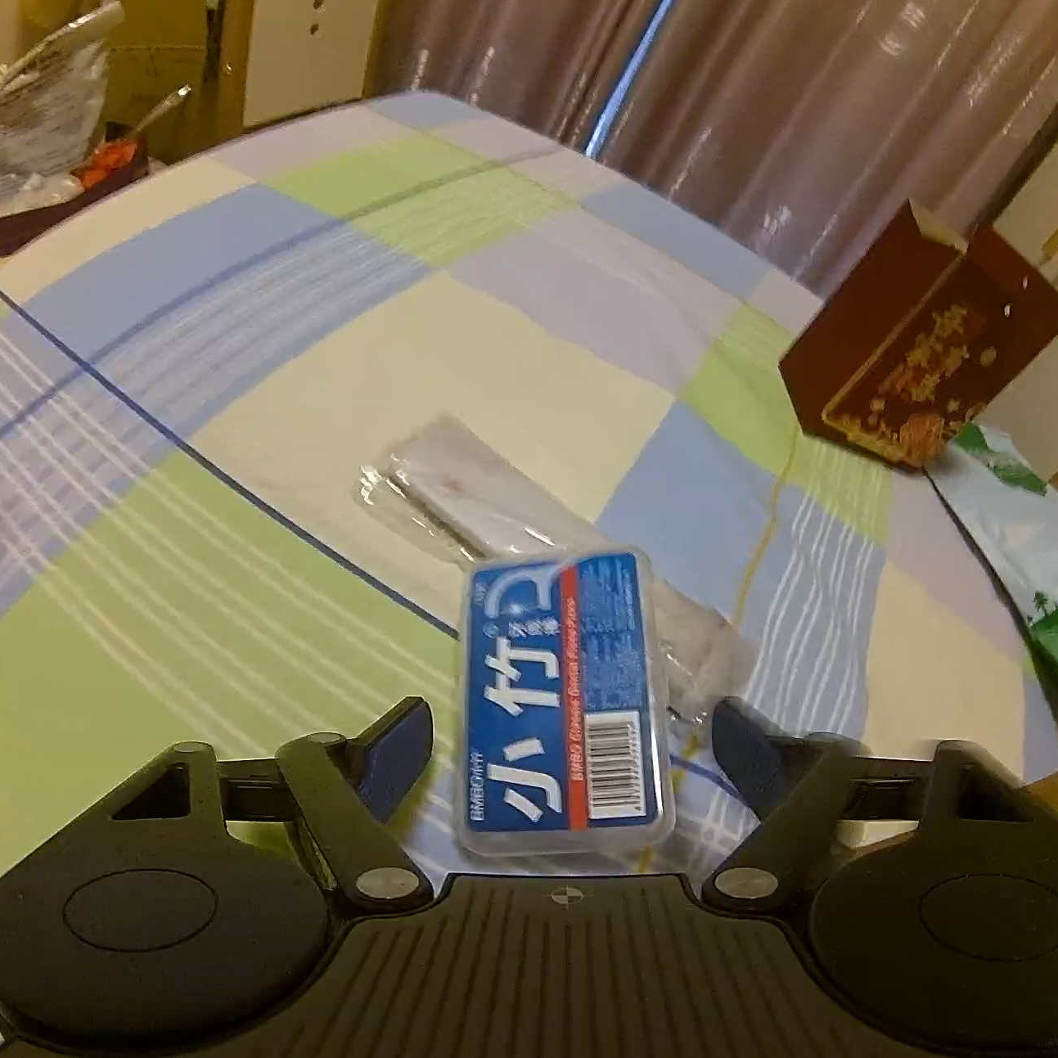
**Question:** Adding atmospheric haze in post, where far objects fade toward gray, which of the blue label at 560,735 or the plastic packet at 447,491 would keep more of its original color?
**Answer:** the blue label

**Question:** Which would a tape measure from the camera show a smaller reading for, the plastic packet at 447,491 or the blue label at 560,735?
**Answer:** the blue label

